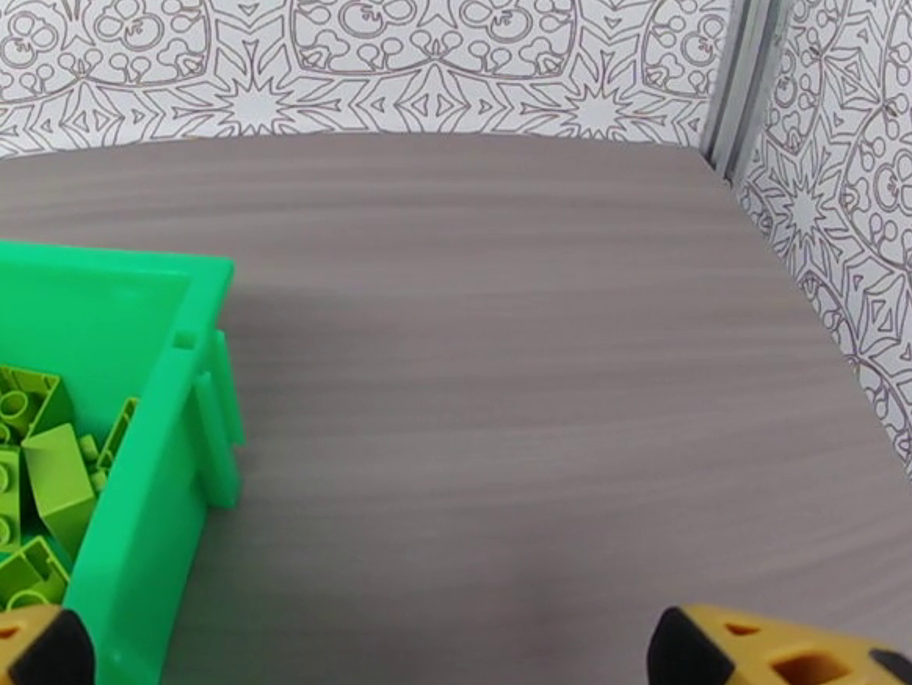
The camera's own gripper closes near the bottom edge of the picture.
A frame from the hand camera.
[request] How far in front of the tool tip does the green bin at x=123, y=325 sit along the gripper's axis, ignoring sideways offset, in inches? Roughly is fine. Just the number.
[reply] 5
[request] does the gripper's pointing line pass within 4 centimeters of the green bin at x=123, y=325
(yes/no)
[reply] no
